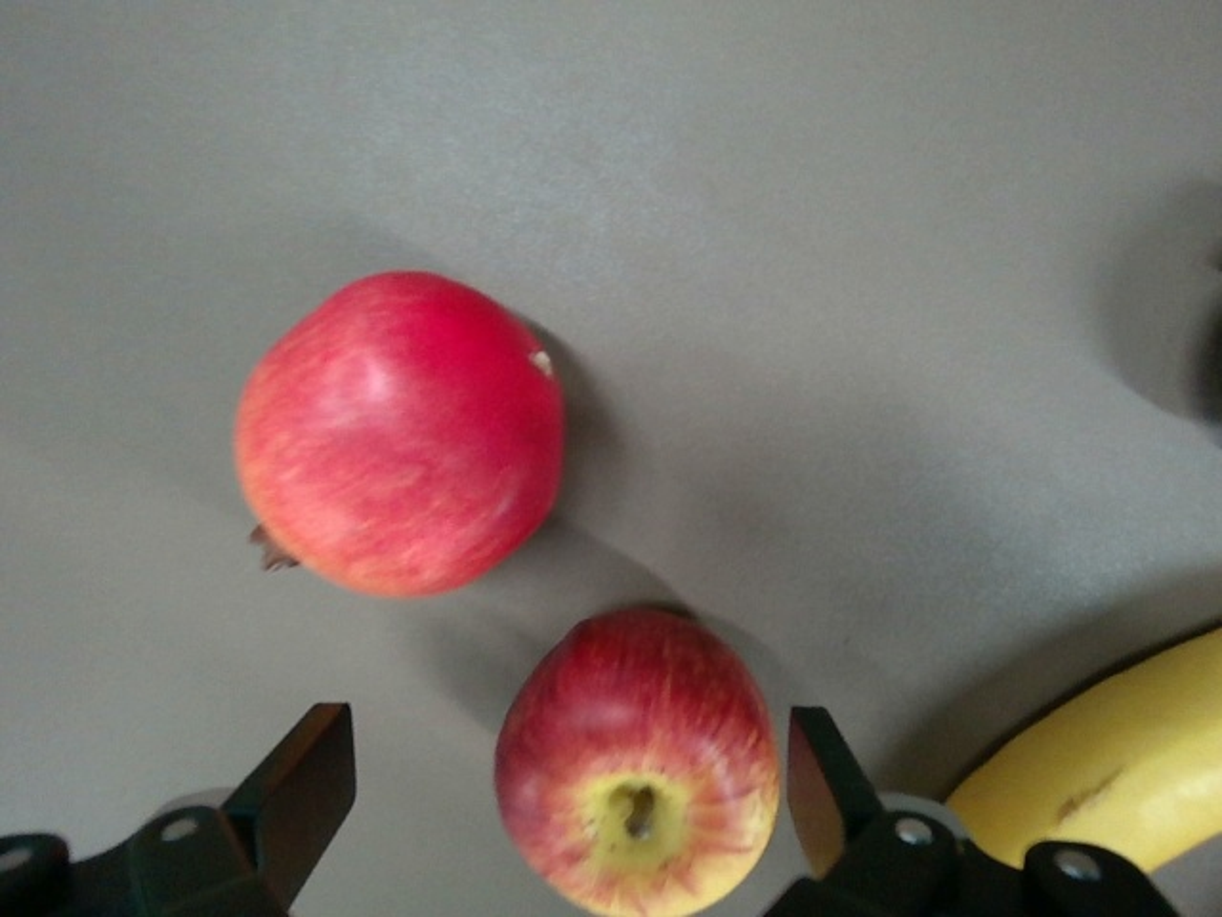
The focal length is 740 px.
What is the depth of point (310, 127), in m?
0.210
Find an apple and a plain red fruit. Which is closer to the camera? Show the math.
Apple: pixel (638, 786), depth ≈ 17.3 cm
Plain red fruit: pixel (401, 434), depth ≈ 15.1 cm
Depths: 15.1 < 17.3
Answer: plain red fruit
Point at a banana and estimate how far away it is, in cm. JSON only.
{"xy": [1098, 772], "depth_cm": 19.1}
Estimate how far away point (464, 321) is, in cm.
15.9
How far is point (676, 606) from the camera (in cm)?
22.7
